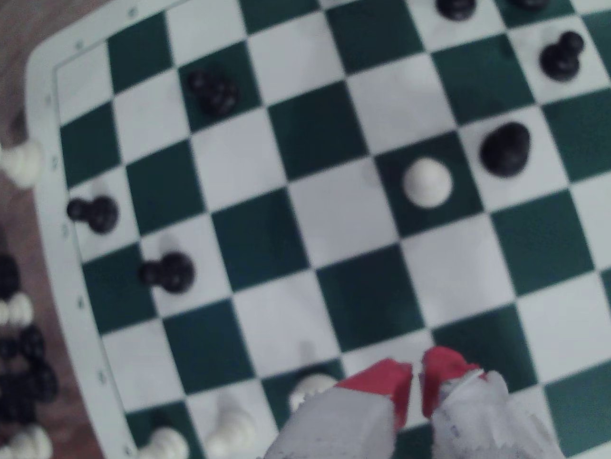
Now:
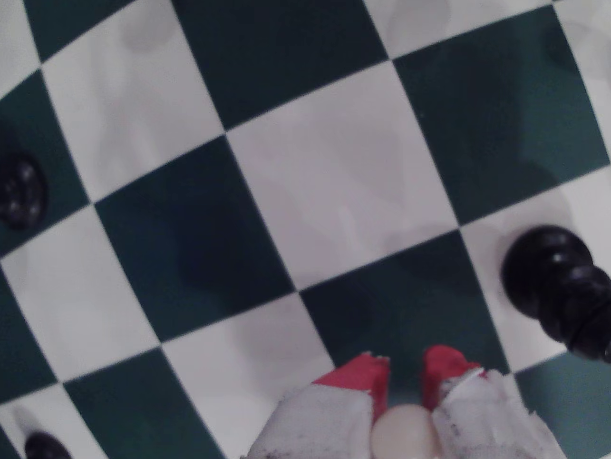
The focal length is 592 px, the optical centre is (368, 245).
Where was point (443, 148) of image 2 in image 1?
[450, 89]
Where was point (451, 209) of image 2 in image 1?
[453, 118]
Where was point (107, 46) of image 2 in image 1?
[286, 29]
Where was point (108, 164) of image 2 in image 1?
[278, 85]
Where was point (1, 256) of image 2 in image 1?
[191, 133]
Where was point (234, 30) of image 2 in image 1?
[354, 29]
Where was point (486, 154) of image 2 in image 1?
[471, 93]
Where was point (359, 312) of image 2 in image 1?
[403, 168]
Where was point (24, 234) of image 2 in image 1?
[213, 120]
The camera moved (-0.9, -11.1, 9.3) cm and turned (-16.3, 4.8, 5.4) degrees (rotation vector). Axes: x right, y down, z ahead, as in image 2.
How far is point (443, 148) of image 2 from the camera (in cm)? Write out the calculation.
In image 1: (450, 89)
Lens distortion: too large to triangulate
Depth ≈ 11.7 cm
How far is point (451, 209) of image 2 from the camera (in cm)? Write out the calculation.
In image 1: (453, 118)
Lens distortion: small
With the camera's turn undone = (453, 118) rotated by (16.3, -4.8, -5.4) degrees = (387, -79)
Disparity in y = -79 - 209 = -288 px
Pixels from centre = -79 - 245 = -324 px
Depth = (focal length · move down - pixels from centre · move ahead) / disparity = (592 · (-11.1) - (-324) · 9.3) / (-288) = (-6571.2 - (-3013.2)) / (-288) = -3558 / (-288) = 12.4 cm
